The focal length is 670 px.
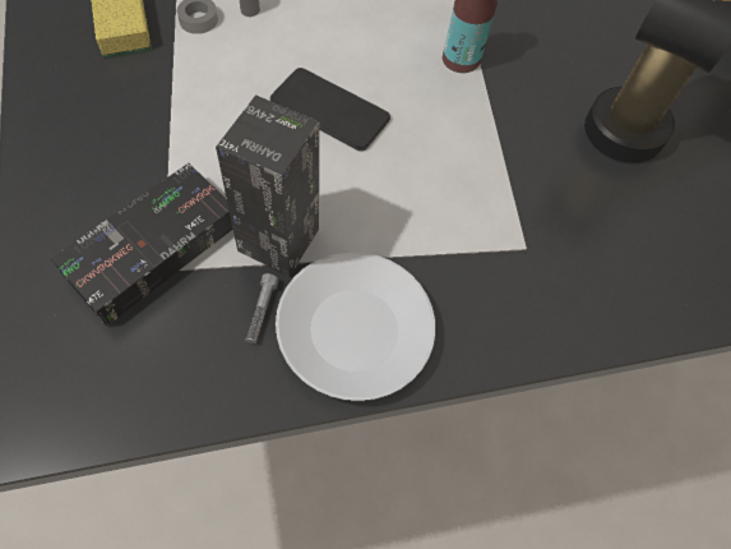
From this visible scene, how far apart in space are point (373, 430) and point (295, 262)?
0.76 metres

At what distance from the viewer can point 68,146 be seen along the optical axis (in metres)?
0.80

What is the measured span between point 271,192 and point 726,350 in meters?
0.53

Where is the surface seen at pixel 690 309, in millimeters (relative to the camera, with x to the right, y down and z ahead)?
(354, 38, 756)

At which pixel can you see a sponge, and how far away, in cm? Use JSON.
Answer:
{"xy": [120, 19], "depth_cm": 85.5}

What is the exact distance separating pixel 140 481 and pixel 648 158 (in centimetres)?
108.9

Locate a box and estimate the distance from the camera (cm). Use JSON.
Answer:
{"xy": [272, 183], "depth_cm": 58.4}

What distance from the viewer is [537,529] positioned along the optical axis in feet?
4.41

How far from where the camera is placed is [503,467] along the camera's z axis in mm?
1394

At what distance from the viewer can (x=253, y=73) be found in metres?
0.87

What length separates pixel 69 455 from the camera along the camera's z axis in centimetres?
63.8

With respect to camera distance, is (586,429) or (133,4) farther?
(586,429)

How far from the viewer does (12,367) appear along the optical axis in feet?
2.21

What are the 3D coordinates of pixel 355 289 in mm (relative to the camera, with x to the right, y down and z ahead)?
(-12, 16, 735)

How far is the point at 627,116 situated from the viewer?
0.81 m

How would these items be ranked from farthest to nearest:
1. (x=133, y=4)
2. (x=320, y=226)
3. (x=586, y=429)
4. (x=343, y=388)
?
1. (x=586, y=429)
2. (x=133, y=4)
3. (x=320, y=226)
4. (x=343, y=388)

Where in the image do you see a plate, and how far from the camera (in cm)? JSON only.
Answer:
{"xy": [355, 326], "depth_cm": 71.5}

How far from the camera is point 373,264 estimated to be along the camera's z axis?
2.405 feet

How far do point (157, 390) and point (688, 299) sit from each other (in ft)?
1.91
